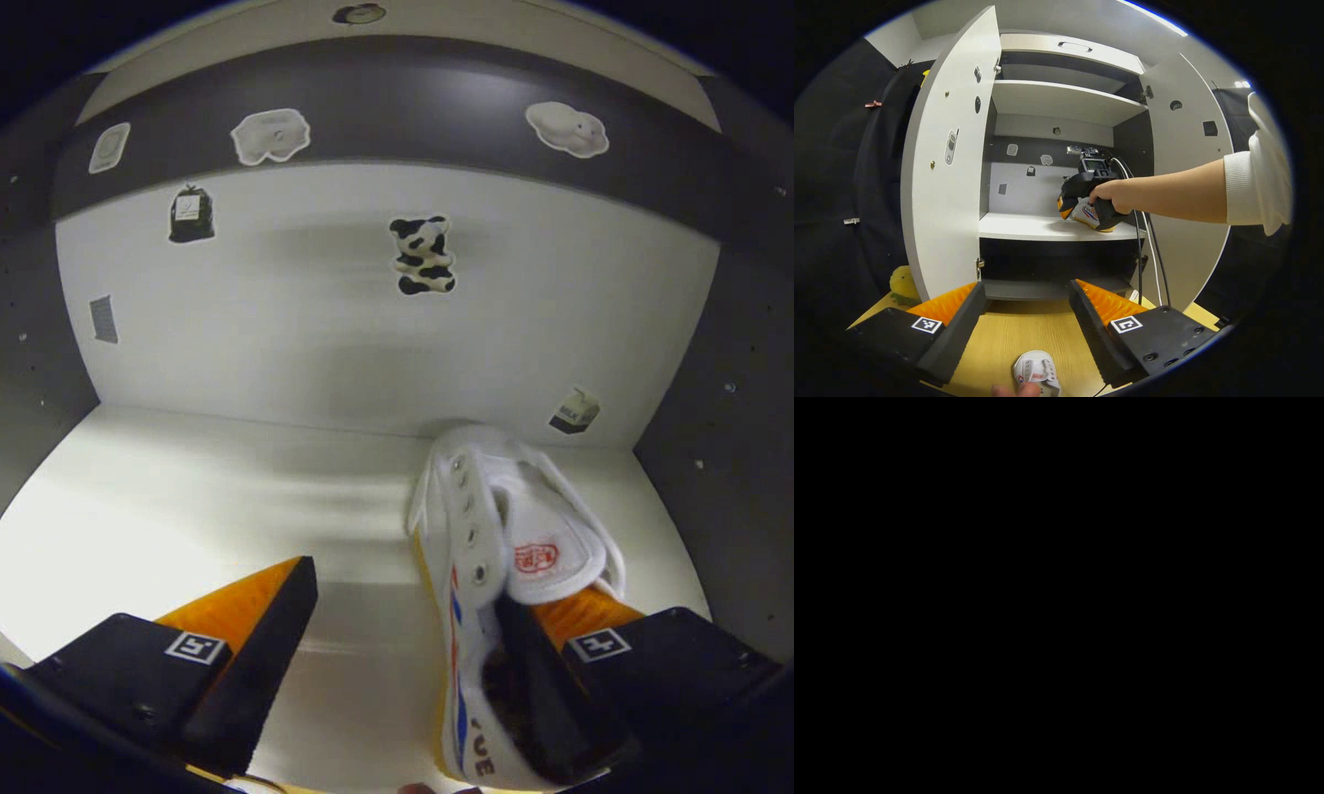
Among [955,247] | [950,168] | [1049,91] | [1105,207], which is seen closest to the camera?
[950,168]

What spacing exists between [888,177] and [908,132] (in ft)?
2.66

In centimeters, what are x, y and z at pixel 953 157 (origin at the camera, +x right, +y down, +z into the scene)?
(-14.0, -6.5, 20.2)

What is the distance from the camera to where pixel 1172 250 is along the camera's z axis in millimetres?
359

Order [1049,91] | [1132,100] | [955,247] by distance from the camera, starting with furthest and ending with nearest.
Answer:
[1132,100] → [1049,91] → [955,247]

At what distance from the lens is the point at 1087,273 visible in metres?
0.55

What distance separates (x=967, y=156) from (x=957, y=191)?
7.4 cm

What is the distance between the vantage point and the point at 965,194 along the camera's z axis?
0.27 m

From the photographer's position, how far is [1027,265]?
0.57m

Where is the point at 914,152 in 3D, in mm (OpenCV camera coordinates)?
(-122, -47, 110)

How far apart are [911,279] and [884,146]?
29.48 inches

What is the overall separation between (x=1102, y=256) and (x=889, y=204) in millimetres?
1036

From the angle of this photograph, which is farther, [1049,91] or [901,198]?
[1049,91]

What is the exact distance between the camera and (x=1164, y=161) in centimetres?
41.7

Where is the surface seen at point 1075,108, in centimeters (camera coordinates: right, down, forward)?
(7.4, -36.0, 55.2)

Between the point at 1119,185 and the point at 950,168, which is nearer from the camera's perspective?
the point at 950,168

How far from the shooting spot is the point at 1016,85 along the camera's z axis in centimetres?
39.7

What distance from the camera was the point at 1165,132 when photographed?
402 mm

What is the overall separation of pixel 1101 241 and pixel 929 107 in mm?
751

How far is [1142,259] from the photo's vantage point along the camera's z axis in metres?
0.45

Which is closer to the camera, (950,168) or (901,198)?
(901,198)

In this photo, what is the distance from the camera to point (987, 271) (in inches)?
19.00

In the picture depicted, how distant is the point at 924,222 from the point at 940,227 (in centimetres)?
4.3
